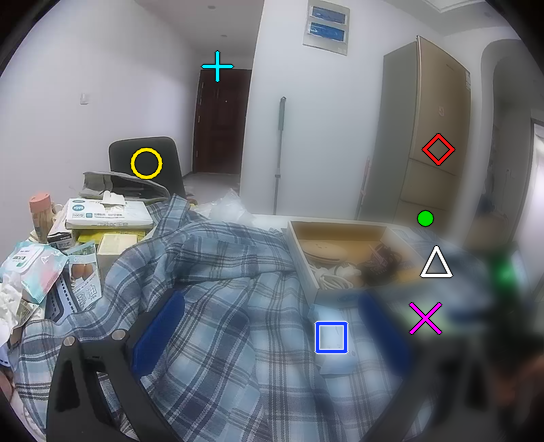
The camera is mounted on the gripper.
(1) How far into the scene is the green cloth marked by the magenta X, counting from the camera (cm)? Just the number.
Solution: 21.4
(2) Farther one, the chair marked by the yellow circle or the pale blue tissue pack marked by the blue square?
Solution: chair
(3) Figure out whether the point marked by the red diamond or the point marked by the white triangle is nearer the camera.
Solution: point marked by the white triangle
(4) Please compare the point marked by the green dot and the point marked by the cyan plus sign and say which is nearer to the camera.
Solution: point marked by the green dot
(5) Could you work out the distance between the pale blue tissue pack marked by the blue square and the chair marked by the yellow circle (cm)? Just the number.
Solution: 90.9
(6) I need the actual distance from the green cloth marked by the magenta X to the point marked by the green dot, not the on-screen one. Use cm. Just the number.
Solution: 114.4
